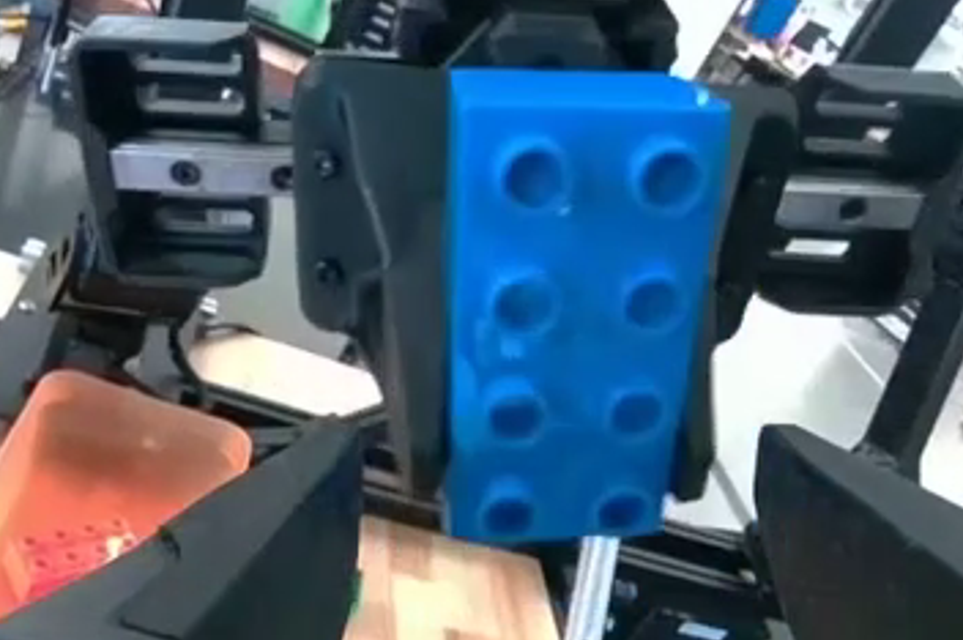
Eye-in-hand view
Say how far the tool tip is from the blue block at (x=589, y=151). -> 3.9 centimeters
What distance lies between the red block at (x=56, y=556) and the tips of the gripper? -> 44.8 centimeters
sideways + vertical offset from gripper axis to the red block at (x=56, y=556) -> left: 24.5 centimeters / down: 22.6 centimeters
